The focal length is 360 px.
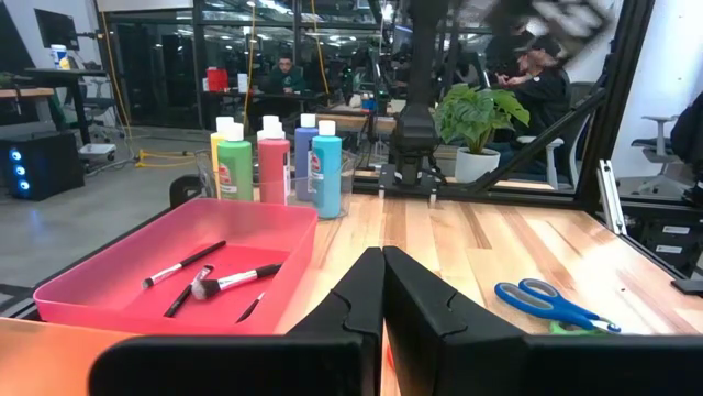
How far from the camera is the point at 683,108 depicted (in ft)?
10.297

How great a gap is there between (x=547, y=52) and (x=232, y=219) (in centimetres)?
44.5

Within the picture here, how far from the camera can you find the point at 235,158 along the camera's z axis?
1.741 feet

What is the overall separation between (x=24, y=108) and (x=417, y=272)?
450.0 cm

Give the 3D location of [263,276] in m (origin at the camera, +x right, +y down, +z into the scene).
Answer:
(-0.116, 0.095, 0.453)

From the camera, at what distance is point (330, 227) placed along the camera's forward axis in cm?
61.4

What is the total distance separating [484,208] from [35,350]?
69.9 centimetres

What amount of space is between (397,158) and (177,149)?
179.95 inches

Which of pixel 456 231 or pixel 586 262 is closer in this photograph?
pixel 586 262

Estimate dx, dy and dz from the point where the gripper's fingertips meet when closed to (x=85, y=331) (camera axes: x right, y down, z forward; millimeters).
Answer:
(-205, 75, 146)

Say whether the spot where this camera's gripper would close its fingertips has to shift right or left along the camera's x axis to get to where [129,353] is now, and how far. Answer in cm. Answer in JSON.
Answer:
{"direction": "left", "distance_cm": 3.2}

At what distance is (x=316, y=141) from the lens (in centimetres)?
60.4

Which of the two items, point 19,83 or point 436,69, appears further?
point 19,83

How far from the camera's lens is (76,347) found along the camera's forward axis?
0.261m

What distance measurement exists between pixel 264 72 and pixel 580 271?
4443mm

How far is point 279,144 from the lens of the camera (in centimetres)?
55.5

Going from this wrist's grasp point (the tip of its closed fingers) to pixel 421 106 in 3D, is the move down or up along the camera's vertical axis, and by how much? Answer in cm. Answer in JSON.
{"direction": "up", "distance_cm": 20.5}

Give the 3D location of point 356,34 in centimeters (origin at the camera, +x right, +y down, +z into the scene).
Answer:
(3.0, -202.0, 428.6)

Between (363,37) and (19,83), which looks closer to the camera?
(19,83)

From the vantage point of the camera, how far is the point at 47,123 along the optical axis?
11.248 feet

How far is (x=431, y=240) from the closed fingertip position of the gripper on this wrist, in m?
0.486

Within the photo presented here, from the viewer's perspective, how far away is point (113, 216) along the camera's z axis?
2.915m

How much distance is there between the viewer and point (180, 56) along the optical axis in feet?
14.775

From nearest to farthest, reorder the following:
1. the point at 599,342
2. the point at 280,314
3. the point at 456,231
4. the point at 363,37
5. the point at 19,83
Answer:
the point at 599,342
the point at 280,314
the point at 456,231
the point at 19,83
the point at 363,37

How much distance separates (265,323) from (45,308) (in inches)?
6.74

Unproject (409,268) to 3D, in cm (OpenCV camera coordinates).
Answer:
(1.4, 1.7, 8.8)

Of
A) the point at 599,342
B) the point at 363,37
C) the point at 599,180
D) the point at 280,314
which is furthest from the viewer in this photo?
the point at 363,37
